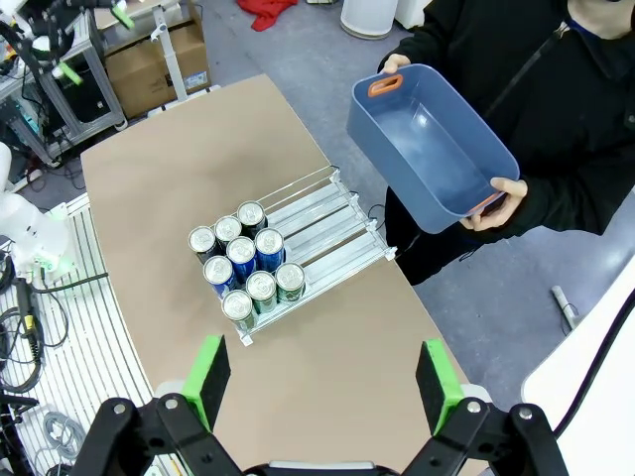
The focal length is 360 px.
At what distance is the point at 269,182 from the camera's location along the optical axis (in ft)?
2.73

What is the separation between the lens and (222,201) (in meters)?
0.81

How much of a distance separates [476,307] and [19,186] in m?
2.83

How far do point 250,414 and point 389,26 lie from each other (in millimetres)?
2625

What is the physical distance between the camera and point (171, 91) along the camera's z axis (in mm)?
1899

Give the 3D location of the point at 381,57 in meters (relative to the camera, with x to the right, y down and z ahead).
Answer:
(0.470, -1.372, 2.271)

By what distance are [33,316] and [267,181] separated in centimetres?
76.0

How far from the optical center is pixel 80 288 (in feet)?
2.73

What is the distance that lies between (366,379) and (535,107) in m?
0.61

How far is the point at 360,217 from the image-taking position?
81.2cm

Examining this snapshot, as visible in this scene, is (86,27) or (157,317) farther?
(86,27)

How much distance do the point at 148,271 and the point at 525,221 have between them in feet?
2.52

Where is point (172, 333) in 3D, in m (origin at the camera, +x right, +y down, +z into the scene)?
(-0.301, 0.179, 0.692)

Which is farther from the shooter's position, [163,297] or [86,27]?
[86,27]

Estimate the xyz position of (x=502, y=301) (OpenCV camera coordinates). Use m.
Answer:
(1.025, 0.293, 1.760)

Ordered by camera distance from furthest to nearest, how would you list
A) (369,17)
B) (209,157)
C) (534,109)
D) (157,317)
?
(369,17) → (209,157) → (157,317) → (534,109)

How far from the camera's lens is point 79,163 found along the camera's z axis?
178.6 centimetres

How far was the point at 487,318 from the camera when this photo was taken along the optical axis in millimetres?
1723

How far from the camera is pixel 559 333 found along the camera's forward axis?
1711mm

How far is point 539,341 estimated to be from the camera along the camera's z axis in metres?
1.69

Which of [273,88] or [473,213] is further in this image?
[273,88]

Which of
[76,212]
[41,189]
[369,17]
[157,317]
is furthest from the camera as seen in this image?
[369,17]

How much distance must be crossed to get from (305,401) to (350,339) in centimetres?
15.7
